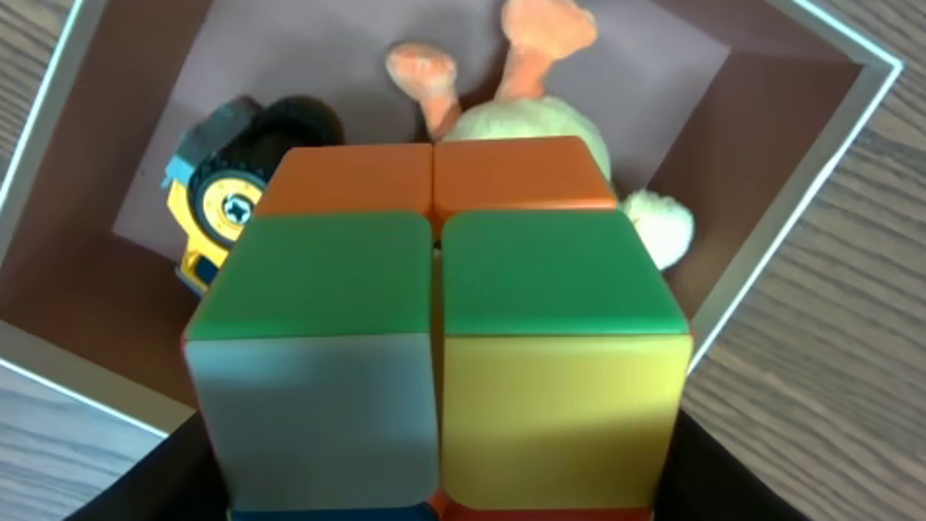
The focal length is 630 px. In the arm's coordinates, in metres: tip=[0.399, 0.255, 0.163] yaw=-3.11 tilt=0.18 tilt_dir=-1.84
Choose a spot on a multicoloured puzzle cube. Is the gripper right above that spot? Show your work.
Multicoloured puzzle cube: at (436, 324)
Spot straight below the gripper: (438, 414)
Gap right in the image ≈ -0.001 m
Gap up in the image ≈ 0.027 m
Image right, in the arm's axes = (cos(yaw), sin(yaw)) = (cos(-3.11), sin(-3.11)) = (-1.000, -0.032)
Image up, in the arm's axes = (-sin(yaw), cos(yaw)) = (0.032, -1.000)
Move = gap right × image right + gap up × image up = -0.001 × (-1.000, -0.032) + 0.027 × (0.032, -1.000) = (0.002, -0.027) m
Goal = tip + move = (0.399, 0.255) + (0.002, -0.027) = (0.401, 0.228) m
Length of the move = √(0.002² + (-0.027)²) = 0.027 m
Lined up (within 0.02 m)? 0.027 ≥ 0.02, so no
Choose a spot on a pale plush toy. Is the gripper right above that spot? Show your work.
Pale plush toy: at (524, 53)
Spot straight below the gripper: (438, 414)
Gap right in the image ≈ 0.036 m
Gap up in the image ≈ 0.047 m
Image right, in the arm's axes = (cos(yaw), sin(yaw)) = (cos(-3.11), sin(-3.11)) = (-1.000, -0.032)
Image up, in the arm's axes = (-sin(yaw), cos(yaw)) = (0.032, -1.000)
Move = gap right × image right + gap up × image up = 0.036 × (-1.000, -0.032) + 0.047 × (0.032, -1.000) = (-0.034, -0.048) m
Goal = tip + move = (0.399, 0.255) + (-0.034, -0.048) = (0.365, 0.207) m
Length of the move = √((-0.034)² + (-0.048)²) = 0.059 m
Lined up (within 0.02 m)? 0.059 ≥ 0.02, so no
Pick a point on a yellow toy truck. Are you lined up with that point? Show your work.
Yellow toy truck: at (223, 186)
Spot straight below the gripper: (438, 414)
Gap right in the image ≈ -0.061 m
Gap up in the image ≈ 0.009 m
Image right, in the arm's axes = (cos(yaw), sin(yaw)) = (cos(-3.11), sin(-3.11)) = (-1.000, -0.032)
Image up, in the arm's axes = (-sin(yaw), cos(yaw)) = (0.032, -1.000)
Move = gap right × image right + gap up × image up = -0.061 × (-1.000, -0.032) + 0.009 × (0.032, -1.000) = (0.061, -0.007) m
Goal = tip + move = (0.399, 0.255) + (0.061, -0.007) = (0.460, 0.248) m
Length of the move = √(0.061² + (-0.007)²) = 0.061 m
Lined up (within 0.02 m)? 0.061 ≥ 0.02, so no
